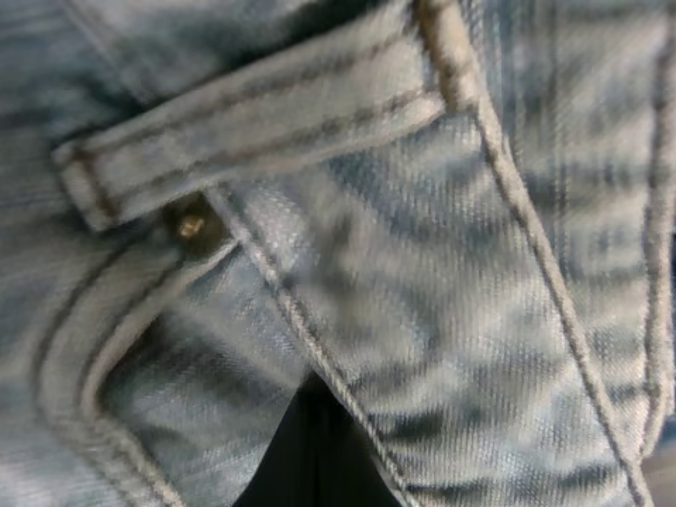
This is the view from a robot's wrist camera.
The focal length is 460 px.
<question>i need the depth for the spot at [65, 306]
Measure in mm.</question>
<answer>87 millimetres</answer>
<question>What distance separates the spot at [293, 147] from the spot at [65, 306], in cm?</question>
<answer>5.4 centimetres</answer>
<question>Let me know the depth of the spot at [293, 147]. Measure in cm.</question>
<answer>7.6 centimetres</answer>
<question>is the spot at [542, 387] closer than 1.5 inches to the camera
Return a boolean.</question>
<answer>False</answer>
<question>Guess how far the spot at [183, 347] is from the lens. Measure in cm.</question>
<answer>8.9 centimetres</answer>
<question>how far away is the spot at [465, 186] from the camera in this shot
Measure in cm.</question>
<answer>8.0 centimetres</answer>
